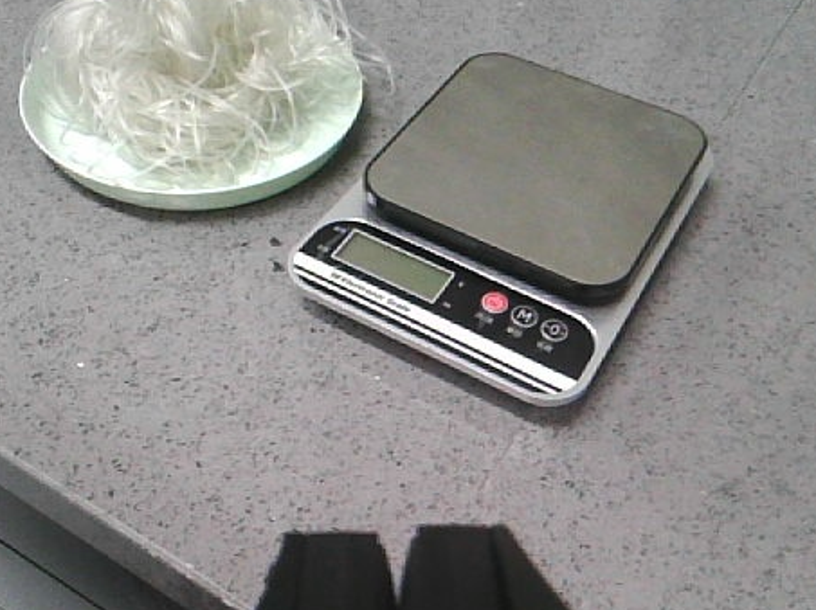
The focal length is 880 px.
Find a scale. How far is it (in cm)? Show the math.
Position in the image: (499, 240)
Endpoints: (388, 145), (642, 289)
Apparent span = sqrt((642 - 388)^2 + (289 - 145)^2) = 292 px
Physical span ≈ 14.0 cm
Distance = focal length * physical span / apparent span = 880 * 14.0 / 292 = 42.2 cm
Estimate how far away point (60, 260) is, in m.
0.430
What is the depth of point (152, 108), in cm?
44.5
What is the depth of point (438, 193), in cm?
41.9
